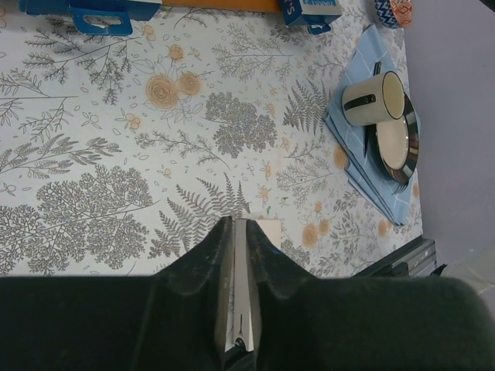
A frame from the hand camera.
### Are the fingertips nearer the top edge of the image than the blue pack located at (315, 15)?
No.

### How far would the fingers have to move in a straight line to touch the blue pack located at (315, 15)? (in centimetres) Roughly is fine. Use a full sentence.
Right now, the blue pack located at (315, 15) is 42 cm from the gripper tips.

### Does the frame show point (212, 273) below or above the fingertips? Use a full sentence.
Point (212, 273) appears below the fingertips in the frame.

